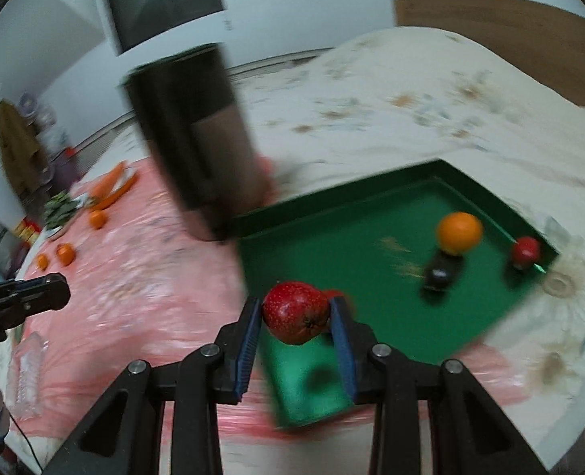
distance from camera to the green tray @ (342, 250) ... 9.7 inches
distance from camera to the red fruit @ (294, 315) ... 4.3 inches
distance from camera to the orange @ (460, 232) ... 7.3 inches
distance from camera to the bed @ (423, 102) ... 18.5 inches
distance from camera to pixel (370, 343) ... 3.3 inches
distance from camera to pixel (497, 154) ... 12.0 inches
